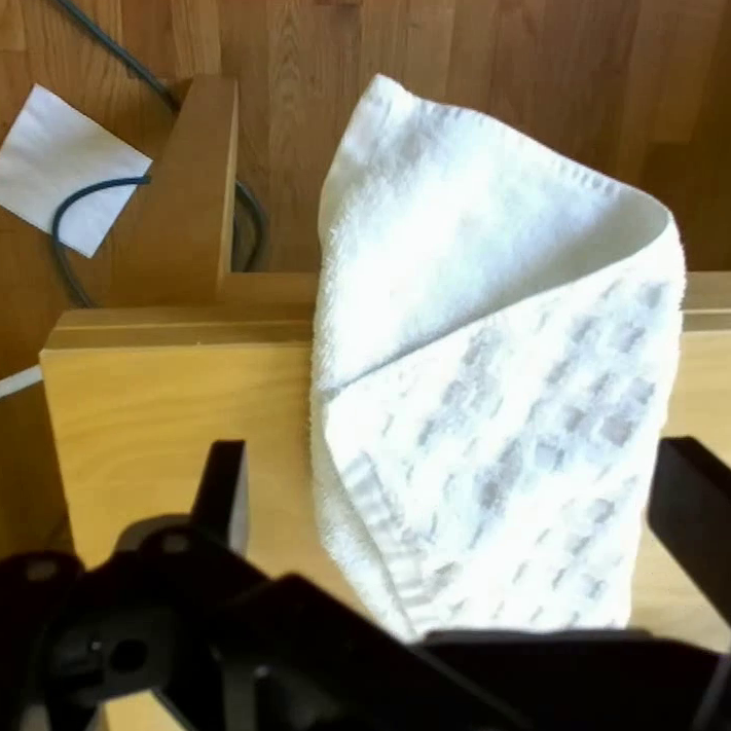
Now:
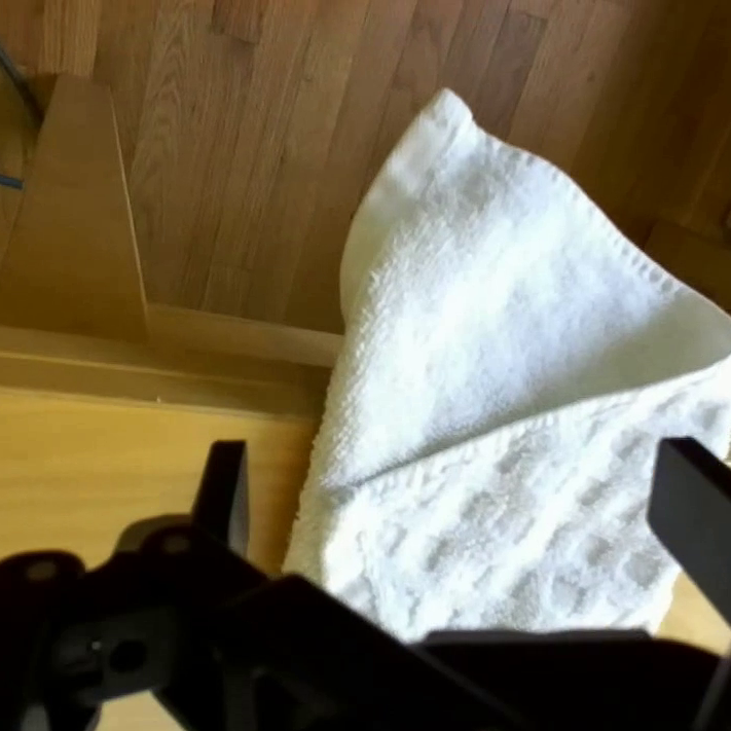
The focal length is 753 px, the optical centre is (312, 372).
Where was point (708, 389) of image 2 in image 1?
[646, 271]
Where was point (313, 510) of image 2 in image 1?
[316, 407]
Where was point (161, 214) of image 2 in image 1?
[302, 182]
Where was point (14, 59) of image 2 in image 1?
[156, 74]
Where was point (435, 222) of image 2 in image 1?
[377, 182]
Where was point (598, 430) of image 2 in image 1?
[547, 320]
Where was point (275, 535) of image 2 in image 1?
[301, 429]
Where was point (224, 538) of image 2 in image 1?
on the gripper
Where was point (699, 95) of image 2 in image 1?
out of view
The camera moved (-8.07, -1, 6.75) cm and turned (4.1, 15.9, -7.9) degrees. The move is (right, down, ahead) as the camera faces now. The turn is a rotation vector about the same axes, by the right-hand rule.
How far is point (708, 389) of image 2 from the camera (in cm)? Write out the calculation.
In image 1: (646, 271)
Lens distortion: small
Without the rotation = (646, 271) rotated by (-4.1, -15.9, 7.9) degrees = (424, 361)
Parallax in x = 424 - 708 = -284 px
Pixels from centre = 424 - 312 = 112 px
Depth = (focal length * move right - pixels from centre * move ahead) / parallax = (753 * (-8.07) - 112 * 6.75) / (-284) = (-6076.71 - 756) / (-284) = -6832.71 / (-284) = 24.1 cm
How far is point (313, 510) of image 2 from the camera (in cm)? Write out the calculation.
In image 1: (316, 407)
Lens distortion: small
Without the rotation = (316, 407) rotated by (-4.1, -15.9, 7.9) degrees = (93, 449)
Parallax in x = 93 - 313 = -220 px
Pixels from centre = 93 - 312 = -219 px
Depth = (focal length * move right - pixels from centre * move ahead) / parallax = (753 * (-8.07) - (-219) * 6.75) / (-220) = (-6076.71 - (-1478.25)) / (-220) = -4598.46 / (-220) = 20.9 cm
